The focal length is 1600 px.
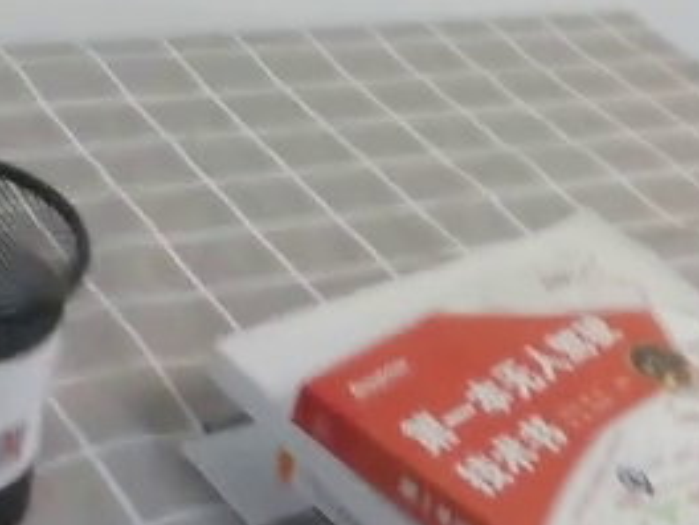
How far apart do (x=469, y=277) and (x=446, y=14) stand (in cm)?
36.5

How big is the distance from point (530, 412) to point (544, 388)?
1.6 centimetres

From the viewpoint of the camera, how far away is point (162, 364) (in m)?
0.603

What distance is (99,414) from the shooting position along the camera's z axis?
0.571 m

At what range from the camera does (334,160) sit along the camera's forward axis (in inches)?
30.30

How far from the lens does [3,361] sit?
0.460 meters

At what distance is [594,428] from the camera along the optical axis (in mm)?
544

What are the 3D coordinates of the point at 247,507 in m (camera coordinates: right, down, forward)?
(-0.035, 0.083, 0.550)

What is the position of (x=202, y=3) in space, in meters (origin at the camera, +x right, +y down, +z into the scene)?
(-0.078, -0.138, 0.847)

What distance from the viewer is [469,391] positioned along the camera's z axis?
0.544m

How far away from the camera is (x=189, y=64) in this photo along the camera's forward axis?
818 mm

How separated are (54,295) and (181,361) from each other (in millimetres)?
152

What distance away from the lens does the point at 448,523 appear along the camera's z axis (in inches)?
19.63

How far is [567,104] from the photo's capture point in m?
0.888

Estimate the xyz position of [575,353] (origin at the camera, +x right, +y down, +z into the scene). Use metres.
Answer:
(0.079, 0.032, 0.576)

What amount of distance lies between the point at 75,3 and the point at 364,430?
0.370 m
